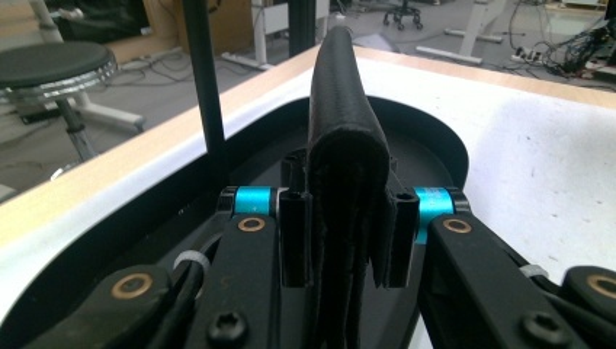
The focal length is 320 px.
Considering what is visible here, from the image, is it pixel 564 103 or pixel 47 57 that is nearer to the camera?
pixel 564 103

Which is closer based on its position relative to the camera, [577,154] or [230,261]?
[230,261]

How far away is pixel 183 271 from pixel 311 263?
3.5 cm

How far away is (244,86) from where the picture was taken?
0.417 metres

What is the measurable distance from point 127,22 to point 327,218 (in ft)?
8.588

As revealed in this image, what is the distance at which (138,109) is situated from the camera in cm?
163.9

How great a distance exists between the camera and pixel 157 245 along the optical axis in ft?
0.593

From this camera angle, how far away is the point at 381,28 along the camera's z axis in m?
3.065

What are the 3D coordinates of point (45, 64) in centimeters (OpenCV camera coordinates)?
(-61.8, -25.7, 73.9)

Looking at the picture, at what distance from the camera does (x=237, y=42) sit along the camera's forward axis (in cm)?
235.3

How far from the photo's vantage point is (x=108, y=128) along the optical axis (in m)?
1.475

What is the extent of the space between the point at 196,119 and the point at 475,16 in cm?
248.1

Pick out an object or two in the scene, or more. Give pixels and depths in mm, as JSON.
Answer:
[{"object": "black folded wallet", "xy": [346, 146], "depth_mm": 81}]

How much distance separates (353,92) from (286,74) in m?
0.365

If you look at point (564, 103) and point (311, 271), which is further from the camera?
point (564, 103)

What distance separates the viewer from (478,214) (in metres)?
0.211

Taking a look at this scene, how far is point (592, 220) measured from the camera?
20.9cm

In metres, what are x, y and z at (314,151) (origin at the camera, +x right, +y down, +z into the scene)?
(0.002, -0.005, 0.081)
